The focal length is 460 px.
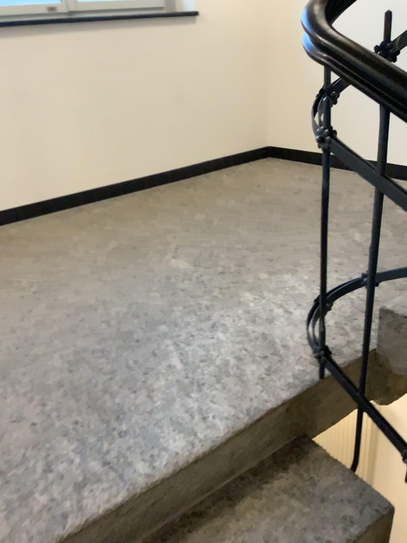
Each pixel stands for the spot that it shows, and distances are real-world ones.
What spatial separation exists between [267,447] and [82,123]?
7.77 ft

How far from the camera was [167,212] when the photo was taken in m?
2.76

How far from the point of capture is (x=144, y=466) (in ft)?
3.48

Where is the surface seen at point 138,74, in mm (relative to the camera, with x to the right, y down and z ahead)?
(-428, -1263, 3012)

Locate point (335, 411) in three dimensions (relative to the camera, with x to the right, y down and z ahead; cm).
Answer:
(40, 44, 139)

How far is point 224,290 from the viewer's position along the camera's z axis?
71.1 inches

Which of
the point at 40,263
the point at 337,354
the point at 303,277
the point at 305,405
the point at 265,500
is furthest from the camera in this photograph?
the point at 40,263

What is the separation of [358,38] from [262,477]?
2.64 m

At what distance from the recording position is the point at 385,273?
3.30ft

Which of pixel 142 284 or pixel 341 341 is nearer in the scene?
pixel 341 341

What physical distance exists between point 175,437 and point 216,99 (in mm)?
2835

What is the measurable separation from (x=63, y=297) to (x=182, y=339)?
24.7 inches

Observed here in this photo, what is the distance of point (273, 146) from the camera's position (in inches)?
147

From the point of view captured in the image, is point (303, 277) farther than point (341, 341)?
Yes

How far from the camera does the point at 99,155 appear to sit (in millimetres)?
3035

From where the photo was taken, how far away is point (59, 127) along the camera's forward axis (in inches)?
111

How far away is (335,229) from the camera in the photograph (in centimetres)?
218

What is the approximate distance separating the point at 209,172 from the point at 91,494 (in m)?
2.83

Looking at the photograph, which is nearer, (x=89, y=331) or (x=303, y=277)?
(x=89, y=331)

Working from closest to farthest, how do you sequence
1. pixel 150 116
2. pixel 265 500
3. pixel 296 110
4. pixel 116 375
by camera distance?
pixel 265 500, pixel 116 375, pixel 150 116, pixel 296 110

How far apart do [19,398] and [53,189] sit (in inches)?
73.7

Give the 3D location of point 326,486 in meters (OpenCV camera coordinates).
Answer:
(0.31, 0.55, 1.14)

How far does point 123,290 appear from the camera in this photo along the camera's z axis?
188 cm
